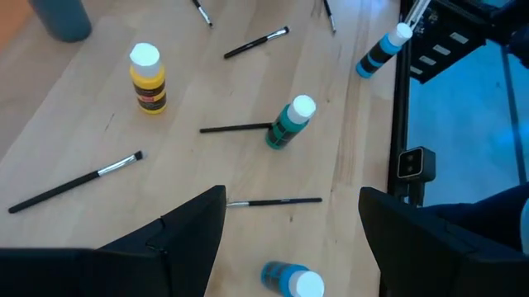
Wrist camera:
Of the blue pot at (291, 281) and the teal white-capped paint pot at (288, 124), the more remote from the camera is the teal white-capped paint pot.
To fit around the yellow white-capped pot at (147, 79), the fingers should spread 3.2 cm.
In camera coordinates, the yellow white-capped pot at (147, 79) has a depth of 27.1 cm.
